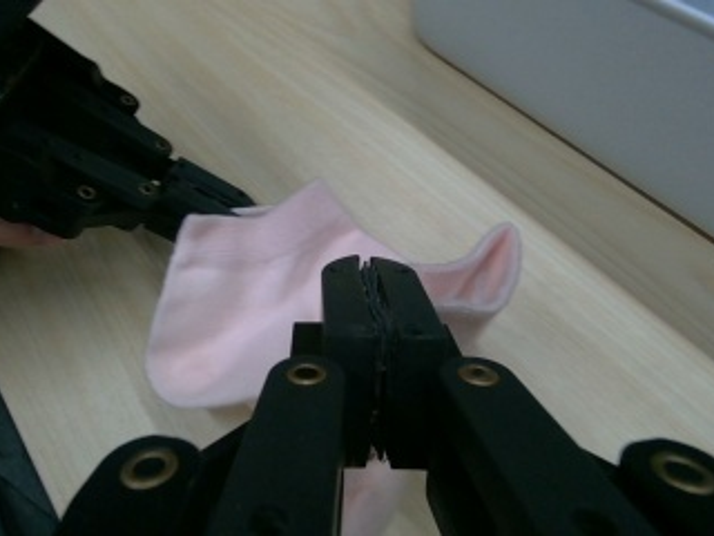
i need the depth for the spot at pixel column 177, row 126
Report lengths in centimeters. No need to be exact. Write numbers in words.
twenty-five centimetres

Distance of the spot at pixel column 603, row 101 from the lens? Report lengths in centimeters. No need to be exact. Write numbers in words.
twenty centimetres

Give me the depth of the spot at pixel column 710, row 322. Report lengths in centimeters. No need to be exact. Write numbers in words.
nineteen centimetres

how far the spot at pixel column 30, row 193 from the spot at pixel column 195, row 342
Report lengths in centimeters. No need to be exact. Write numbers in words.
seven centimetres

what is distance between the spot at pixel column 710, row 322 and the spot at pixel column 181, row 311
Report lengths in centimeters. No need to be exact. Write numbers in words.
twenty centimetres

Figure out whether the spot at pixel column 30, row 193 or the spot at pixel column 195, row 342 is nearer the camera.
the spot at pixel column 30, row 193

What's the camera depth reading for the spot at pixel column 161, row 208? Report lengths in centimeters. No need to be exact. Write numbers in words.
seventeen centimetres

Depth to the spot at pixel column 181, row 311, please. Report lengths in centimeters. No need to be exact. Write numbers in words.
seventeen centimetres

